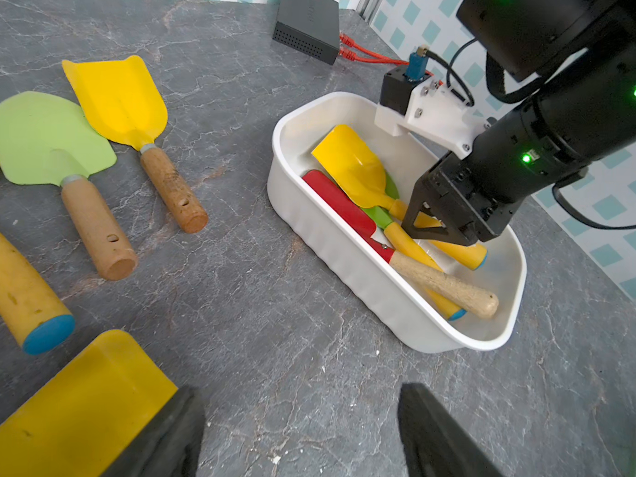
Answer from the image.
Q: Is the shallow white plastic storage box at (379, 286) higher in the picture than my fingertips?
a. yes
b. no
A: a. yes
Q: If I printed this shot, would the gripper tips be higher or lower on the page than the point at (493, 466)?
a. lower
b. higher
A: b. higher
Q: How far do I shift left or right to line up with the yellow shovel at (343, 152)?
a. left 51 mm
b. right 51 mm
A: b. right 51 mm
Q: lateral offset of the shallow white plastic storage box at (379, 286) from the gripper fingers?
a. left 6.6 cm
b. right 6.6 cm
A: b. right 6.6 cm
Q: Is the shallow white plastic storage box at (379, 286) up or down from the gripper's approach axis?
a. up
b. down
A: b. down
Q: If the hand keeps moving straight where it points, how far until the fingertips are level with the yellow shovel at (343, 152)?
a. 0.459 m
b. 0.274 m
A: b. 0.274 m
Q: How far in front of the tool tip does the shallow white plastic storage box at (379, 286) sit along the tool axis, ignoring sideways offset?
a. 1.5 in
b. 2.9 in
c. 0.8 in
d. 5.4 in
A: d. 5.4 in
